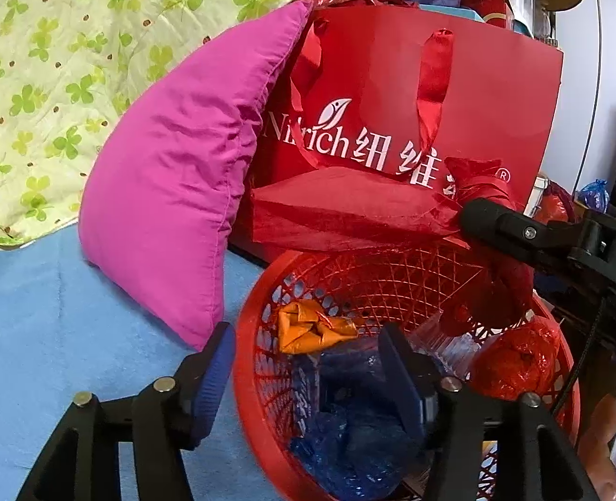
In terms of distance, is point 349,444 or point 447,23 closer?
point 349,444

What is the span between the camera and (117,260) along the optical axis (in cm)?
27.5

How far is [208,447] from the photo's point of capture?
0.662 ft

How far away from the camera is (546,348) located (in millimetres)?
132

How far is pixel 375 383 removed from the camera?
0.142 meters

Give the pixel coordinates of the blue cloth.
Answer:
[21, 346]

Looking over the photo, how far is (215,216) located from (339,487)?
23.8cm

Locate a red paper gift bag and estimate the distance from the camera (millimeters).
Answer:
(423, 107), 211 millimeters

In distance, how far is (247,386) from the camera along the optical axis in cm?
12.1

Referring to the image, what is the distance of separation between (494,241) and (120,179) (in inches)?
13.17

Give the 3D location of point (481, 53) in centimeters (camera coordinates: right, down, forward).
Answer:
(14.7, -16.7, 17.3)

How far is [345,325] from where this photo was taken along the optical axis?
6.10 inches

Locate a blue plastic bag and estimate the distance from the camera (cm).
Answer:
(353,444), 12.6 cm

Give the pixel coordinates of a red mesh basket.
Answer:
(252, 368)

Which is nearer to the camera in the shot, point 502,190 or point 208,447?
point 502,190

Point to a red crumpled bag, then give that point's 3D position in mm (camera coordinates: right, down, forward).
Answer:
(514, 358), at (128, 67, 138)

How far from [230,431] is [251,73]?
33.0 cm

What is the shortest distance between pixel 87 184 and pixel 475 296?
487mm

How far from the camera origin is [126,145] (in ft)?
0.902

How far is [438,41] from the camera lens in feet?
0.605

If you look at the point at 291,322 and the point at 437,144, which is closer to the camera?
the point at 291,322

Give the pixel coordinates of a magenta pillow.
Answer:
(182,179)

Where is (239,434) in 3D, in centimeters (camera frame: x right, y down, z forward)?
(-6.1, 16.3, 21.6)
